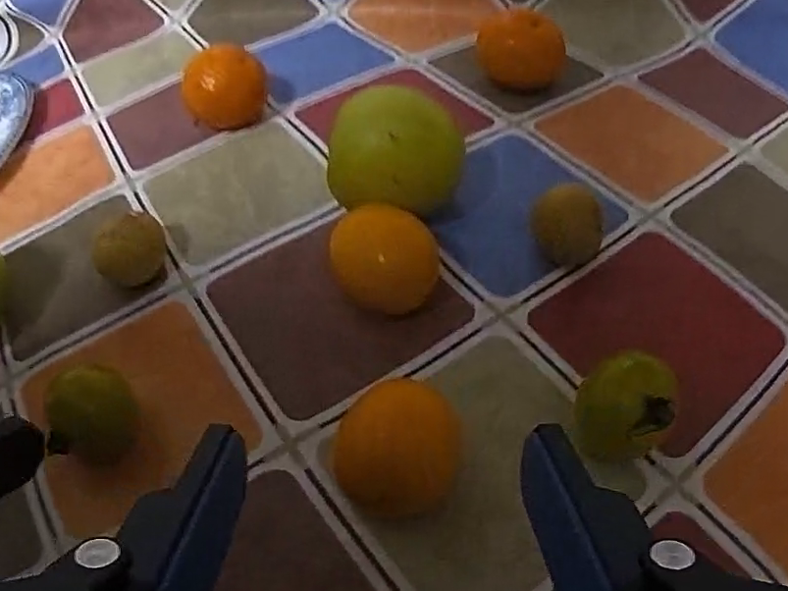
Suppose the image is mirrored across its horizontal midline. Is the small brown fruit at (128, 247) then right or left of centre?
left
If this photo were flipped upside down, would the orange at (395, 444) appear below the small brown fruit at (128, 247)?
no
If the arm picks up objects in order from the right of the image to the left, which does it grab first, the orange at (395, 444) or the small brown fruit at (128, 247)?
the orange
